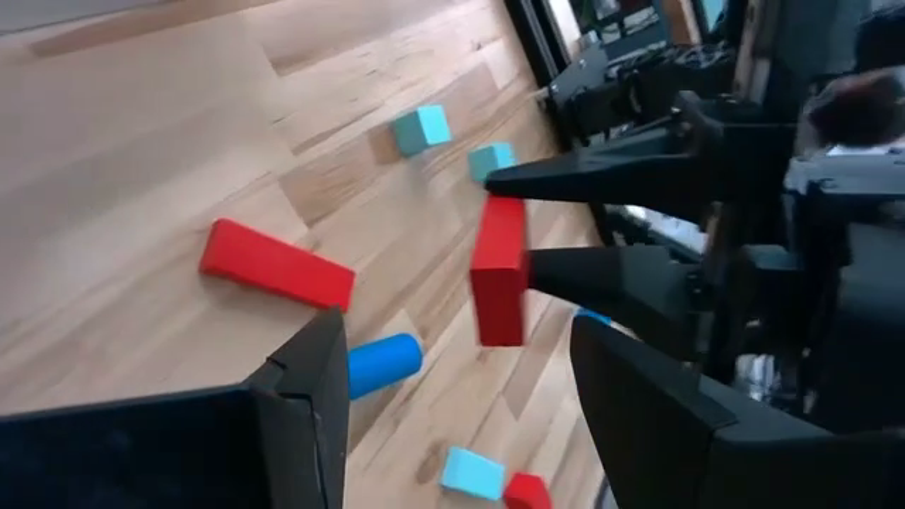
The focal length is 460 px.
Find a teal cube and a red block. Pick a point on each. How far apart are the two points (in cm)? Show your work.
Teal cube: pixel (491, 157), depth ≈ 41.6 cm
Red block: pixel (246, 256), depth ≈ 24.9 cm
Difference in the image plane ≈ 17.2 cm
Depth difference = 41.6 - 24.9 = 16.7 cm
Straight-line distance = √(difference in the image plane² + depth difference²) = √(17.2² + 16.7²) = 24.0 cm
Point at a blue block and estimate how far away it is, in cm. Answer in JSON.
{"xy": [473, 475], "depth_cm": 36.1}
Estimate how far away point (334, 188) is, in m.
0.31
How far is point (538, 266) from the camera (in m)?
0.20
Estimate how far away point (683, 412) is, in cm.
7.1
